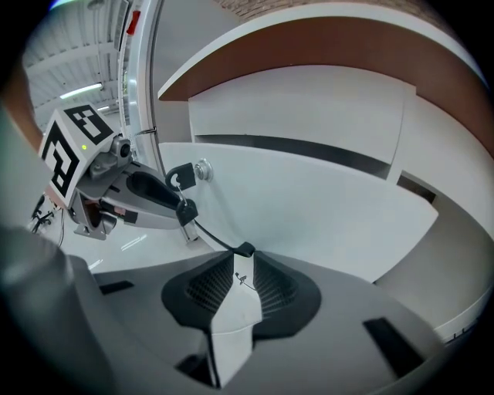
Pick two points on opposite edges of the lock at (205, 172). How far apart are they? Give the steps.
Actual size ≈ 2.3 cm
Edges: (196, 163), (212, 179)
Size in pixels = sqrt((212 - 196)^2 + (179 - 163)^2) = 23 px
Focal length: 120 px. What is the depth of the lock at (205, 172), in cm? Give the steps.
Distance from the camera = focal length * actual size / size in pixels = 120 * 2.3 / 23 = 12.0 cm
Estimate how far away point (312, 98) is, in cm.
8.2
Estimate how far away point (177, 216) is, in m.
0.13
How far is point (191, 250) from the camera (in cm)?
58.8
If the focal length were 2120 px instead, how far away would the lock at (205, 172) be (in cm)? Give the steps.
Distance from the camera = focal length * actual size / size in pixels = 2120 * 2.3 / 23 = 212.0 cm
